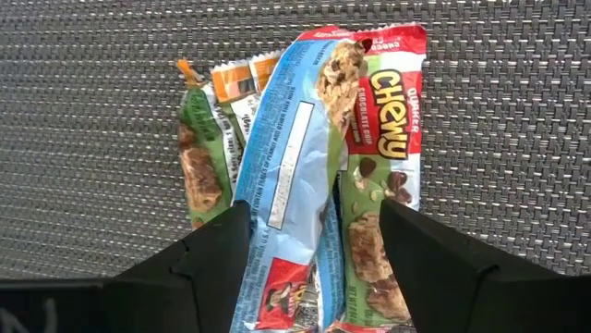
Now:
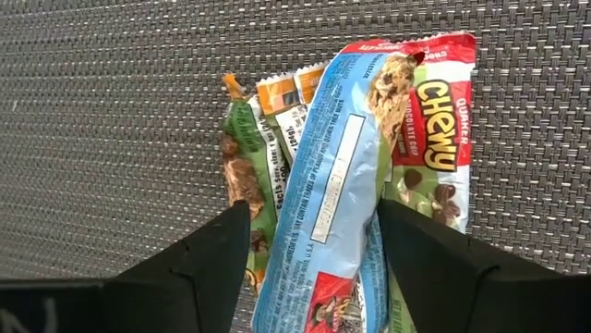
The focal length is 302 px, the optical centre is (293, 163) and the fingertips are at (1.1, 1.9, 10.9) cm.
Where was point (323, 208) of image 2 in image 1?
[277, 196]
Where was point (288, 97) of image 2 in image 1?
[244, 85]
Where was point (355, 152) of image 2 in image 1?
[305, 139]
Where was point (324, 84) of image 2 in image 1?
[278, 71]
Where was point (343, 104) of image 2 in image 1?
[295, 91]
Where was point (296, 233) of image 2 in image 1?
[253, 220]
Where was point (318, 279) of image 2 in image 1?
[273, 265]
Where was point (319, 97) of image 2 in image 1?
[273, 84]
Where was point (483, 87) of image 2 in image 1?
[434, 78]
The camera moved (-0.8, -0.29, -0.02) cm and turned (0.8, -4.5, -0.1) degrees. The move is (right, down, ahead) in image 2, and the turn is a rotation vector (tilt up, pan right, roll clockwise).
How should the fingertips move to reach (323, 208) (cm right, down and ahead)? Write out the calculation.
In image 1: (277, 196)
Lens distortion: small
Without the rotation = (277, 196) rotated by (-0.8, 4.5, 0.1) degrees = (301, 200)
Parallax in x = 301 - 323 = -22 px
Pixels from centre = 301 - 293 = 8 px
Depth = (focal length · move right - pixels from centre · move ahead) / parallax = (302 · (-0.8) - 8 · (-0.02)) / (-22) = (-241.6 - (-0.16)) / (-22) = -241.44 / (-22) = 11.0 cm
Right of the camera = (x - centre x) · depth / focal length = (323 - 293) · 11.0 / 302 = 1.1 cm
Down from the camera = (y - centre y) · depth / focal length = (208 - 163) · 11.0 / 302 = 1.6 cm
From the fingertips = (right, down, depth) - fingertips = (1.1, 1.6, 11.0) - (1.1, 1.9, 10.9) = (0.0, -0.3, 0.1) cm
Between the fingers? yes
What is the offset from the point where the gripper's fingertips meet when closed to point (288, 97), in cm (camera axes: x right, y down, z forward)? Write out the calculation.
In image 1: (244, 85)
Lens distortion: small
Without the rotation = (244, 85) rotated by (-0.8, 4.5, 0.1) degrees = (268, 90)
Parallax in x = 268 - 288 = -20 px
Pixels from centre = 268 - 293 = -25 px
Depth = (focal length · move right - pixels from centre · move ahead) / parallax = (302 · (-0.8) - (-25) · (-0.02)) / (-20) = (-241.6 - 0.5) / (-20) = -242.1 / (-20) = 12.1 cm
Right of the camera = (x - centre x) · depth / focal length = (288 - 293) · 12.1 / 302 = -0.2 cm
Down from the camera = (y - centre y) · depth / focal length = (97 - 163) · 12.1 / 302 = -2.6 cm
From the fingertips = (right, down, depth) - fingertips = (-0.2, -2.6, 12.1) - (1.1, 1.9, 10.9) = (-1.3, -4.5, 1.2) cm
Between the fingers? no
